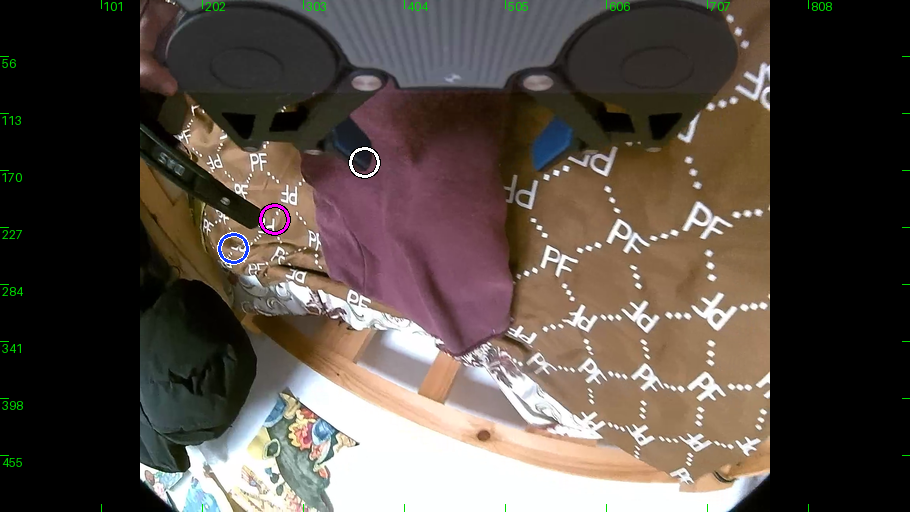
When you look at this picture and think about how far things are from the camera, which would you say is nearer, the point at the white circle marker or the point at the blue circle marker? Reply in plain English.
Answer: The point at the white circle marker is in front.
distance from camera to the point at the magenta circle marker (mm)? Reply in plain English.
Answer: It's 377 millimetres away.
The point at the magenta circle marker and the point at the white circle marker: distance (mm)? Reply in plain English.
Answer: Close to 326 millimetres.
